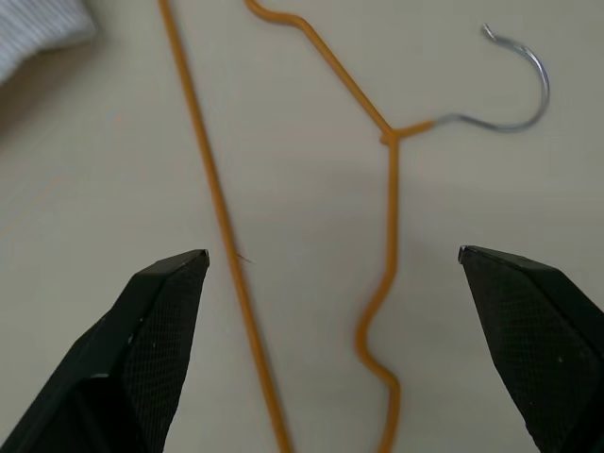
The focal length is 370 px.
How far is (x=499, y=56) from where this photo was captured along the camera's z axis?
193mm

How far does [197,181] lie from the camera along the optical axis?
171 mm

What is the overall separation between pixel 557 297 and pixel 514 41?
0.181m

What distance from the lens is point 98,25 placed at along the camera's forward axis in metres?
0.178

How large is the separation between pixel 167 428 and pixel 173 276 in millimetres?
29

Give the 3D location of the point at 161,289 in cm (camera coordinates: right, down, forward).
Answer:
(-2.6, 1.2, 7.2)

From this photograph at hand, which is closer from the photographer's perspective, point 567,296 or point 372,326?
point 567,296

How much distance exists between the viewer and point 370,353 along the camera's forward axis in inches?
6.24

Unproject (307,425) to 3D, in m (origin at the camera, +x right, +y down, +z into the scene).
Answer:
(0.004, 0.081, 0.152)

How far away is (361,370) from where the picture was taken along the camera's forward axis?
15.7 cm

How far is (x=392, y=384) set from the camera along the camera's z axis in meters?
0.154

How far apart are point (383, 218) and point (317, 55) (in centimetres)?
8.8

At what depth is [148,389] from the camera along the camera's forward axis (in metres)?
0.064

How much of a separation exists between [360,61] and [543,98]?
3.79 inches

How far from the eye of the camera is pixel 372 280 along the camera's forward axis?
16.6 centimetres

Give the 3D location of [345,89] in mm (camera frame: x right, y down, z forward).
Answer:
(24, -68, 184)

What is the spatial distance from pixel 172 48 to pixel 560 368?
0.194m

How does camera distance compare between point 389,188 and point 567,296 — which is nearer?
point 567,296

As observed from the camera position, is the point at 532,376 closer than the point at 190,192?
Yes

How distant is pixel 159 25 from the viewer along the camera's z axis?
183 millimetres

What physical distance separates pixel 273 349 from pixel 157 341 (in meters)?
0.097
